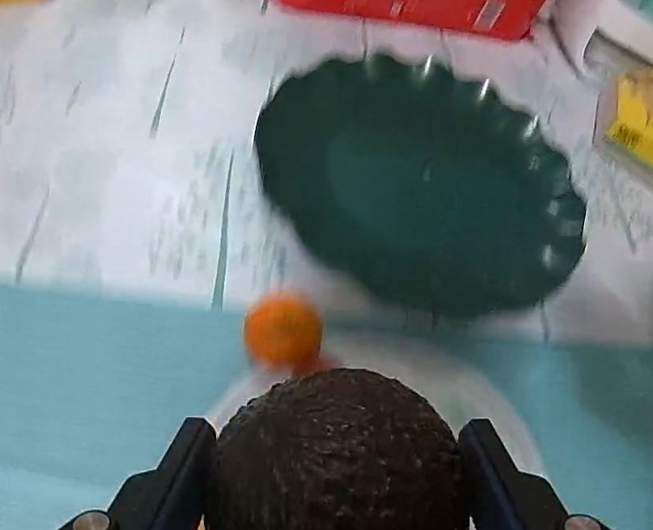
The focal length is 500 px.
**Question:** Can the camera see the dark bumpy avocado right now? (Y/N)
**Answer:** Y

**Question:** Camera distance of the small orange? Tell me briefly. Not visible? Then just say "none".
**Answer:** It's about 23.7 cm away.

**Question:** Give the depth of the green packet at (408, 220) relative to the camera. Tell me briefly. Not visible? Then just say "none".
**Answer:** none

